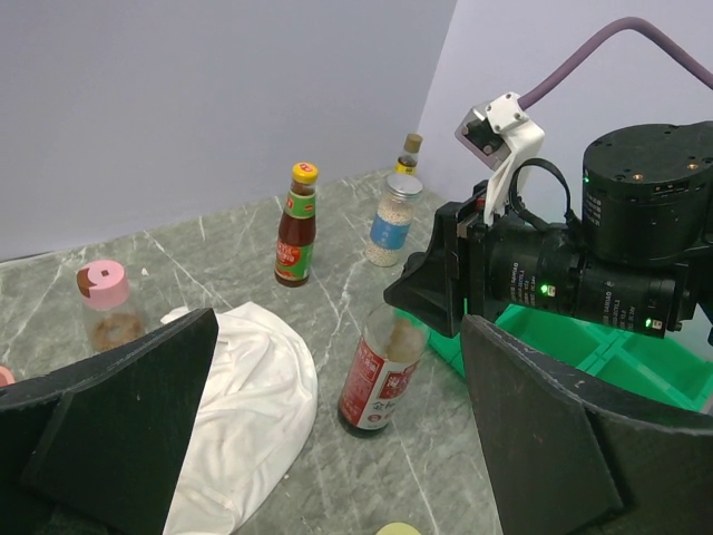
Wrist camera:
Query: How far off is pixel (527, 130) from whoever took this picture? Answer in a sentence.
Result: From the lens, pixel (527, 130) is about 27 cm away.
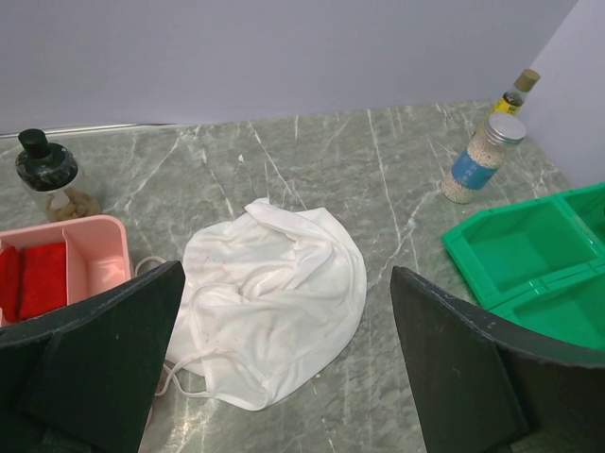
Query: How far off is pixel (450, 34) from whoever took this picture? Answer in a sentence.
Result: From the lens, pixel (450, 34) is about 65 cm away.
